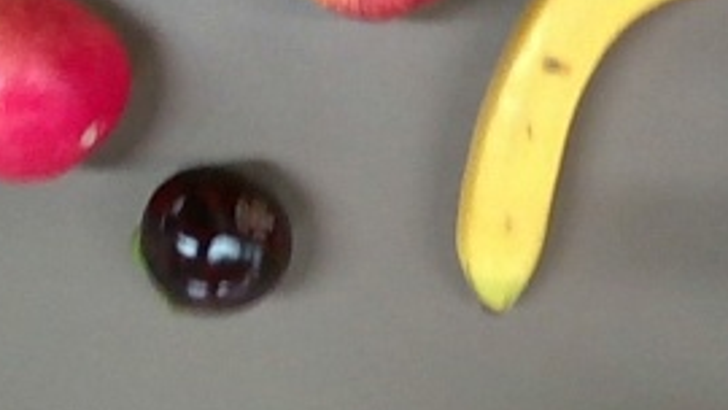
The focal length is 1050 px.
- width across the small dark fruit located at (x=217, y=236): 58 millimetres
